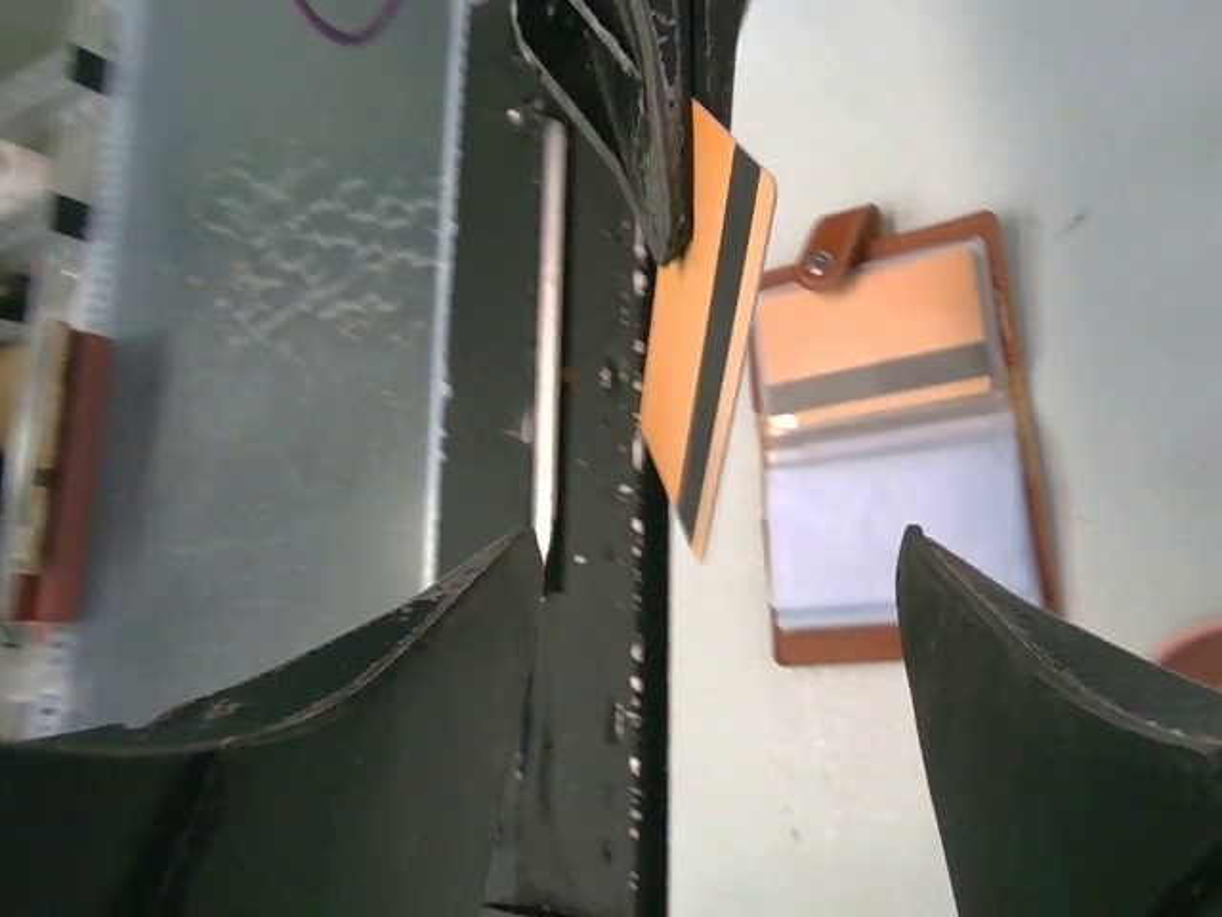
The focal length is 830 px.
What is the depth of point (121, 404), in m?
0.563
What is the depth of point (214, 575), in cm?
48.8
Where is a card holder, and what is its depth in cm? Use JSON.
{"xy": [888, 377], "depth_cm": 30.7}
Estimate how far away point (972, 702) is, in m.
0.104
